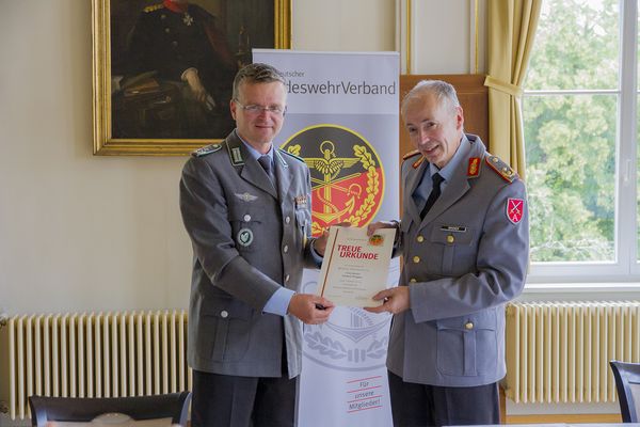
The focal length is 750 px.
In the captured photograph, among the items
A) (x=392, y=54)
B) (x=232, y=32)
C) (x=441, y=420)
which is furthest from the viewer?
(x=232, y=32)

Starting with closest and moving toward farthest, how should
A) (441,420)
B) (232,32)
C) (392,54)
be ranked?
1. (441,420)
2. (392,54)
3. (232,32)

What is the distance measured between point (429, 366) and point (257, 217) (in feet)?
2.19

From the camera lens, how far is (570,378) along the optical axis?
3967mm

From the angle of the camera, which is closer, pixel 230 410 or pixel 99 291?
pixel 230 410

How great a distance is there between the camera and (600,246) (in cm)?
427

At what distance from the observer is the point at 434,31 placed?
155 inches

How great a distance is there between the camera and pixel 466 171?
212 cm

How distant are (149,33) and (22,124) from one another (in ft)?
2.63

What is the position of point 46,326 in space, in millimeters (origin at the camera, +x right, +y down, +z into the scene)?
(-1370, 563, 3752)

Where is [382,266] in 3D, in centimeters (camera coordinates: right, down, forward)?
(19, 16, 227)

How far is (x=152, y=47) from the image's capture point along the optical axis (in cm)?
382

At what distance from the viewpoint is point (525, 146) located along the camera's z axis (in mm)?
4215

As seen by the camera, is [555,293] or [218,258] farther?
[555,293]

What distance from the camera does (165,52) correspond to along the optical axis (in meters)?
3.82

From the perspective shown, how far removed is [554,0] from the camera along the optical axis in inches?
163

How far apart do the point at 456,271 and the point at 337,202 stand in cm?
121

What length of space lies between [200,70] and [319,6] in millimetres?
707

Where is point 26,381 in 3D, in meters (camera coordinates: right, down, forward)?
(-1.48, 0.85, 3.78)

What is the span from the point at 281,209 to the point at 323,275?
0.80ft

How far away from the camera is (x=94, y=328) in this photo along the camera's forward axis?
12.5 ft

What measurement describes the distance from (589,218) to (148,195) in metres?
2.46
